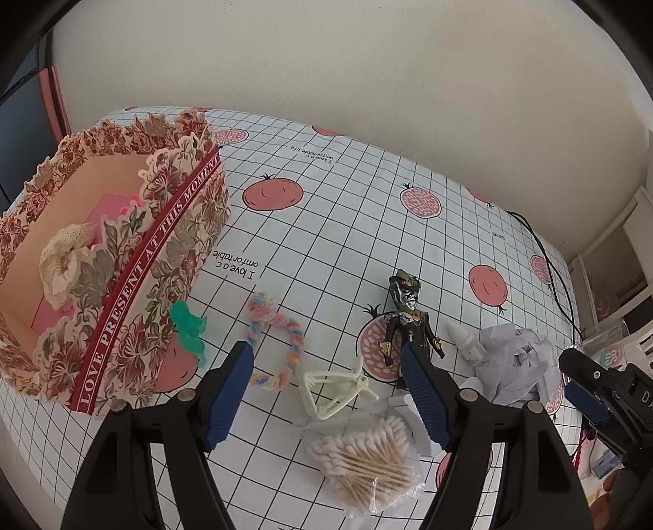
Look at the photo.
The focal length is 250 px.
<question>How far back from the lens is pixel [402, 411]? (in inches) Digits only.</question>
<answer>6.8</answer>
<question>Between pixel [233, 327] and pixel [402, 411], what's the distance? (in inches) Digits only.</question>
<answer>6.1</answer>
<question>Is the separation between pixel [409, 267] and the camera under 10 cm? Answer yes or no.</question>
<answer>no</answer>
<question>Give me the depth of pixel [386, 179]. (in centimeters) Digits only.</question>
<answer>33.7</answer>
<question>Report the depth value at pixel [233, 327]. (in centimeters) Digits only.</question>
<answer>19.9</answer>
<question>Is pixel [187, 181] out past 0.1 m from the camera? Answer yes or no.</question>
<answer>yes</answer>
